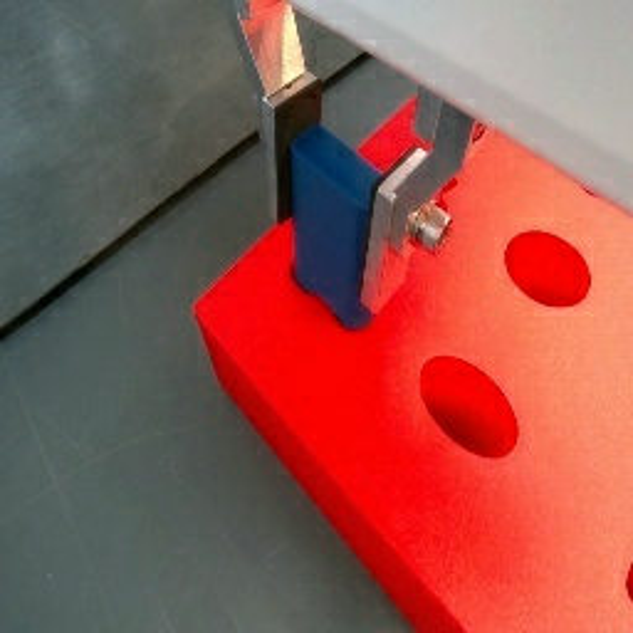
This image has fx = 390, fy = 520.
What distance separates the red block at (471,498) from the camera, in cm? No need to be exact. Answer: 12 cm
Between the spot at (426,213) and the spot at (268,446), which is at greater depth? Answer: the spot at (268,446)
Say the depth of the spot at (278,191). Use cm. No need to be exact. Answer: 14 cm
